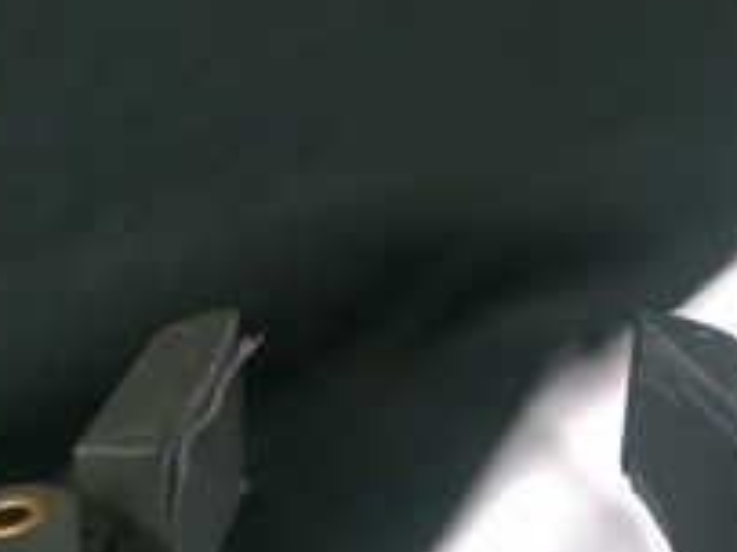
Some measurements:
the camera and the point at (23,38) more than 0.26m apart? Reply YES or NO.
NO
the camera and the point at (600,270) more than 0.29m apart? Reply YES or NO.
NO
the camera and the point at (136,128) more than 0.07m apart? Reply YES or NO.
YES
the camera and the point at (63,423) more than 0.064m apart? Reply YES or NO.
YES
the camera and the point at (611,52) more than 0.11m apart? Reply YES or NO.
YES
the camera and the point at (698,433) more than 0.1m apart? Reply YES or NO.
NO
